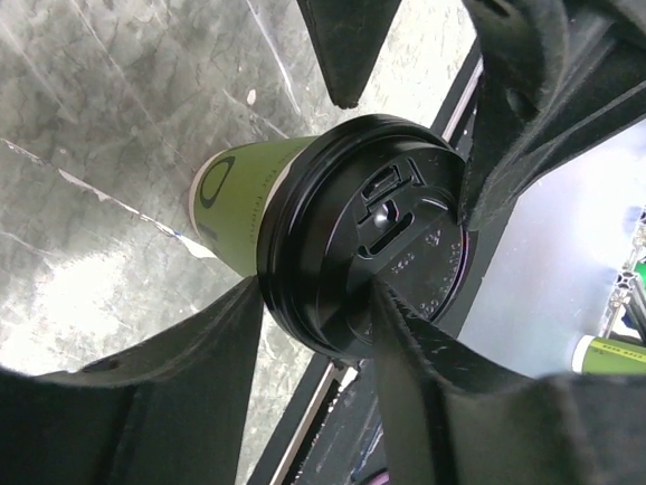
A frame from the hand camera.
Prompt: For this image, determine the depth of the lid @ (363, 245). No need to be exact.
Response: Roughly 136 mm from the viewpoint.

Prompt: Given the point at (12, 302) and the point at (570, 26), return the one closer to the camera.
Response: I'd say the point at (570, 26).

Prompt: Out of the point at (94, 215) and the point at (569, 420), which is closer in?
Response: Going with the point at (569, 420).

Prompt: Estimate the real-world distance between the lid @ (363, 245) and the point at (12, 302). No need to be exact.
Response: Approximately 158 mm.

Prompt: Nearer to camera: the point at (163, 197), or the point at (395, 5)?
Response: Going with the point at (395, 5).

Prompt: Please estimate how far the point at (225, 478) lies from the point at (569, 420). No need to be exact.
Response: Around 83 mm, point to point.

